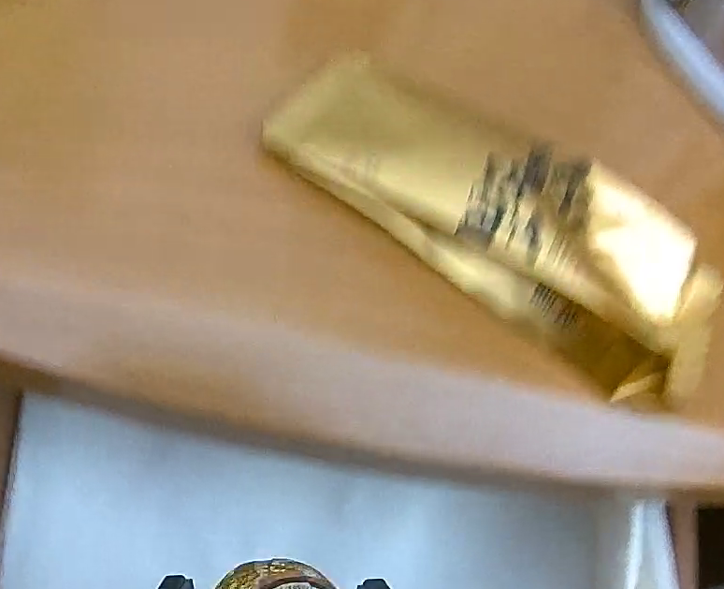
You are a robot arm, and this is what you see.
Measure the gold foil tea packet @ (497, 230) to the wooden tabletop @ (85, 109), straight line. Report lengths in m.
0.111
Compare the depth of the wooden tabletop @ (85, 109) and the spot at (359, 1); which is closer to the camera?
wooden tabletop @ (85, 109)
How far is the spot at (16, 500) from the spot at (514, 318) (m)?
0.192
I want to know how far the gold foil tea packet @ (497, 230) is from the camera. Report lengths in m.
0.180
